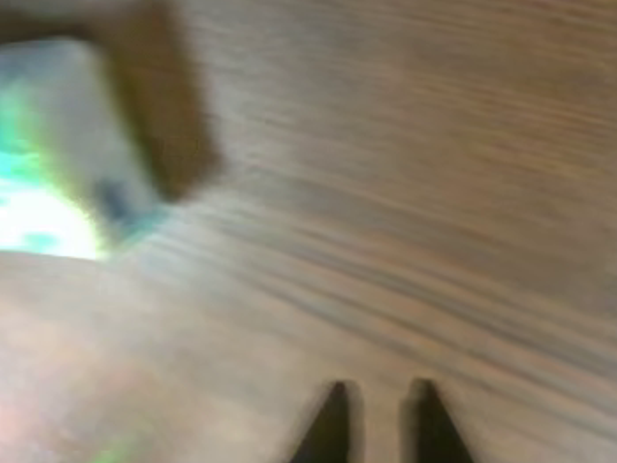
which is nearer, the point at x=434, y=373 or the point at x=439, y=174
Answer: The nearer one is the point at x=439, y=174.
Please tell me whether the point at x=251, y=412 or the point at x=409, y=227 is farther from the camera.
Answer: The point at x=251, y=412 is more distant.
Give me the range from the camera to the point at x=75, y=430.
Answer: It's 303 millimeters away.
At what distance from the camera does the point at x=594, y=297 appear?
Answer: It's about 120 millimeters away.
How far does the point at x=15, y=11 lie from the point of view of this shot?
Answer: The depth is 161 millimeters.
